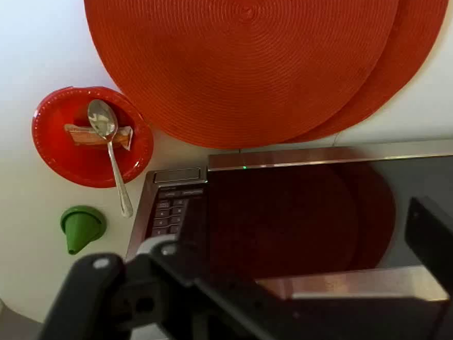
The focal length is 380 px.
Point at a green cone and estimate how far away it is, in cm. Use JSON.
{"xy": [82, 219], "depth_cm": 58.5}
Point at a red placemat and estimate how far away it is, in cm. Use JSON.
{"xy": [240, 55], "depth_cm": 49.3}
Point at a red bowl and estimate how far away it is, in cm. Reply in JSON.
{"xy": [80, 163], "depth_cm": 52.3}
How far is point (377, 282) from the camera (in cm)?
32.9
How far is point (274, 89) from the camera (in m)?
0.522
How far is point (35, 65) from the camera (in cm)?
48.3
